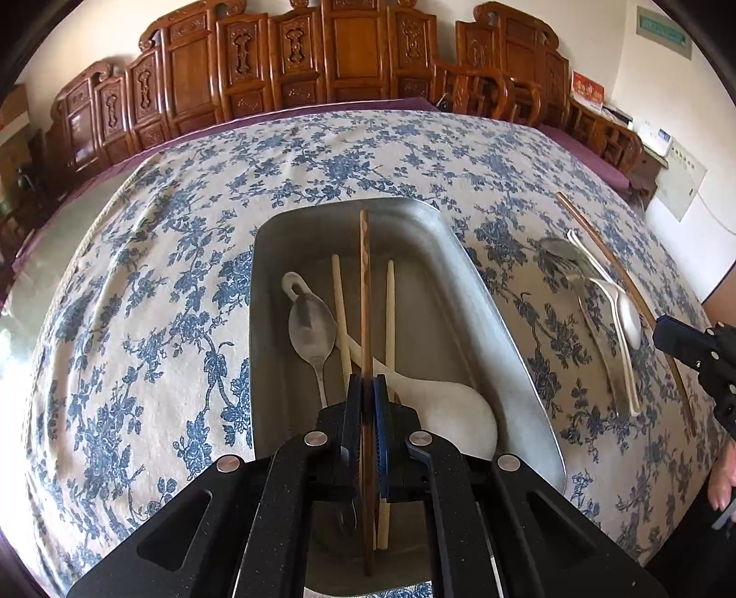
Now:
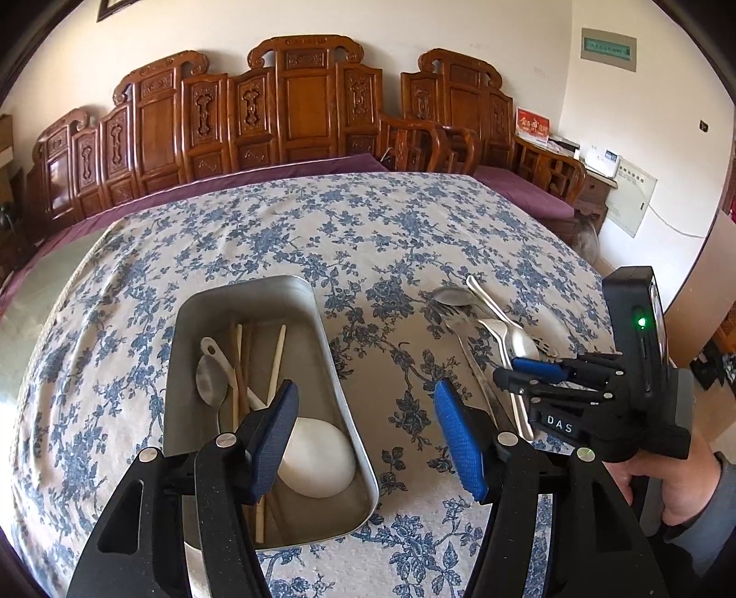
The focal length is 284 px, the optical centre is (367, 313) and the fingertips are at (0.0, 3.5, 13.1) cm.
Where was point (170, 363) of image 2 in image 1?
[240, 308]
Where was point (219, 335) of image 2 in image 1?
[304, 270]
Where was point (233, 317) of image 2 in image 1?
[323, 248]
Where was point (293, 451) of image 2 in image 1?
[443, 428]
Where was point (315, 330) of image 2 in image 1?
[437, 267]
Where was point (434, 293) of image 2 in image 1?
[541, 243]
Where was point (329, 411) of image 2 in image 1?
[455, 368]
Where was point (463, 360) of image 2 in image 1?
[581, 320]
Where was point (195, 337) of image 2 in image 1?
[273, 272]
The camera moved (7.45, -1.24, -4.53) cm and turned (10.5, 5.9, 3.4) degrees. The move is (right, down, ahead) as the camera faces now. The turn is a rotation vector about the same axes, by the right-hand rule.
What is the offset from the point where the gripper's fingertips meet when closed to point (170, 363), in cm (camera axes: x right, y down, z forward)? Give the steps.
Same point in image 1: (240, 308)
Lens distortion: too large to triangulate
Depth by eye ~ 16.7 cm
Right of the camera ~ -14.3 cm
Down from the camera ~ 3.7 cm
From the fingertips = (right, down, depth) - fingertips = (-14.3, 3.7, 16.7) - (0.0, 3.5, 13.1) = (-14.3, 0.2, 3.6) cm
Between the fingers? no
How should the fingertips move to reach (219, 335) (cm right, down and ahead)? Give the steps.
Same point in image 1: (304, 270)
Lens distortion: too large to triangulate
Depth by eye ~ 24.8 cm
Right of the camera ~ -14.4 cm
Down from the camera ~ 2.1 cm
From the fingertips = (right, down, depth) - fingertips = (-14.4, 2.1, 24.8) - (0.0, 3.5, 13.1) = (-14.4, -1.4, 11.7) cm
Between the fingers? no
